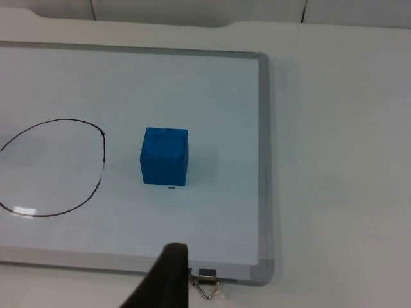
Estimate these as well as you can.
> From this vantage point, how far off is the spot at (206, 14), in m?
0.733 metres.
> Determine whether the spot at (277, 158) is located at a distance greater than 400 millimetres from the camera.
Yes.
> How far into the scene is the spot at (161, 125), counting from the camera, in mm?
531 millimetres.
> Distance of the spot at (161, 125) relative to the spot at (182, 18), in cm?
31.0 centimetres.
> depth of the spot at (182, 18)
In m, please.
0.744 metres.
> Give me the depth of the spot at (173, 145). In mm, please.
441 millimetres.
